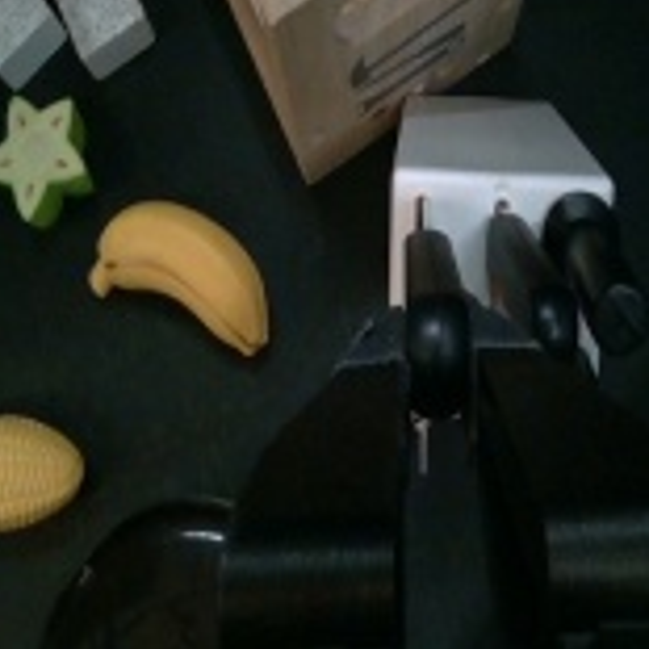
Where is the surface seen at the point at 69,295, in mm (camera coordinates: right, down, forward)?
(-128, -12, 348)

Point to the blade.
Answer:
(420, 215)

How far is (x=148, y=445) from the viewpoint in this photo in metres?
0.335

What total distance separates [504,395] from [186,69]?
302 millimetres

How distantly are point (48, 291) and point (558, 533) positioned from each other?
32.3 cm

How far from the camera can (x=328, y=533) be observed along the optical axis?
75mm

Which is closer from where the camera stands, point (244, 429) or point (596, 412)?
point (596, 412)

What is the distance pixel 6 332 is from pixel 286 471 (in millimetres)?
304

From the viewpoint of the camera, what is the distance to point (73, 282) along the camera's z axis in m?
0.349

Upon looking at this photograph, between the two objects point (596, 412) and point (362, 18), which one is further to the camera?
point (362, 18)

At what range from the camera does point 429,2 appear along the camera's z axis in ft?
0.864

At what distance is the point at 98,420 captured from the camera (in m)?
0.338

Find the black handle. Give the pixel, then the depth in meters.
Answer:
(433,341), 0.122 meters

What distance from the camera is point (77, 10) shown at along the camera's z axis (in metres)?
0.347

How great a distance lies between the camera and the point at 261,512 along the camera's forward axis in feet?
0.260

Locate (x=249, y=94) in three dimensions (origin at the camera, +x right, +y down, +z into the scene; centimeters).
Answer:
(-4.0, -9.3, 35.5)

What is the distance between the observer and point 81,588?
267 mm

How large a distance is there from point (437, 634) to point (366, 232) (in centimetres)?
15.0

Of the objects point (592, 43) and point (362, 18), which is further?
point (592, 43)
